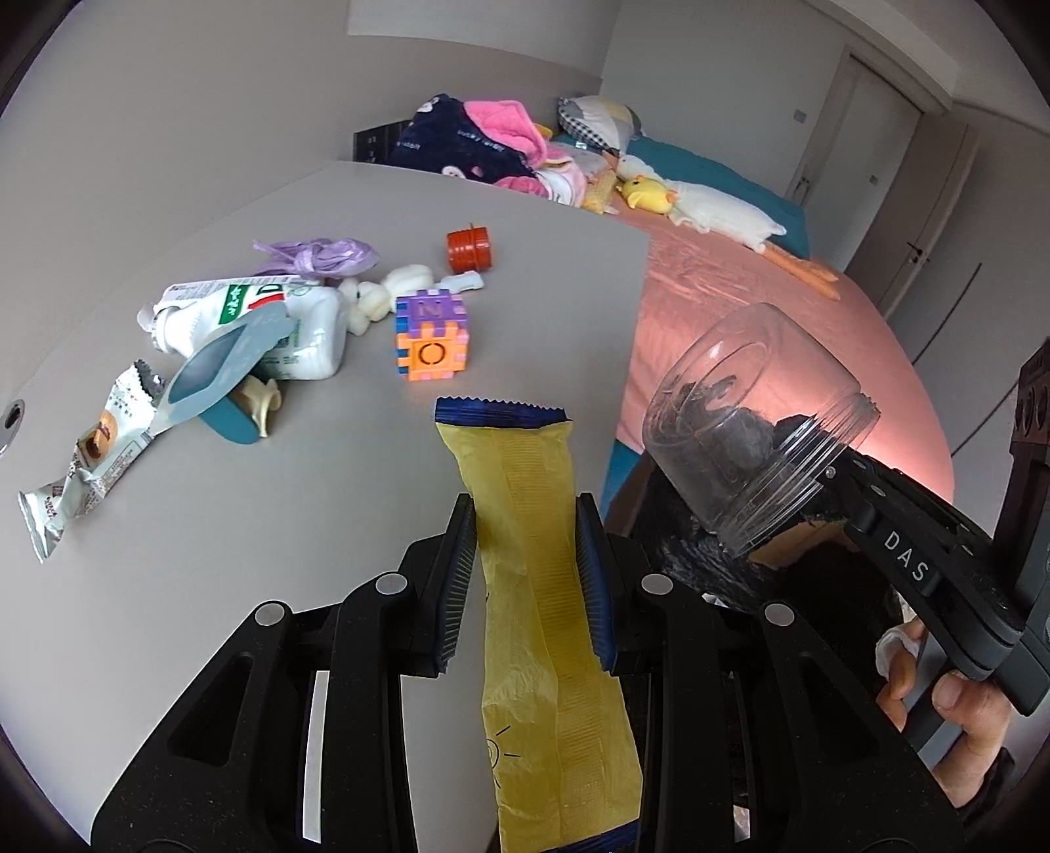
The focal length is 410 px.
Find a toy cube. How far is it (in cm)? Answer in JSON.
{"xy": [430, 335], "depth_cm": 21.2}
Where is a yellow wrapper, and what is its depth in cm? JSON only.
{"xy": [539, 578], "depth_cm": 10.0}
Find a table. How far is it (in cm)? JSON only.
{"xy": [276, 499], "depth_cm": 16.8}
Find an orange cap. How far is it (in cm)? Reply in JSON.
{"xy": [470, 247], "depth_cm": 28.9}
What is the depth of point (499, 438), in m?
0.120
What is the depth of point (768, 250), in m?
1.394
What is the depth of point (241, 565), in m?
0.143
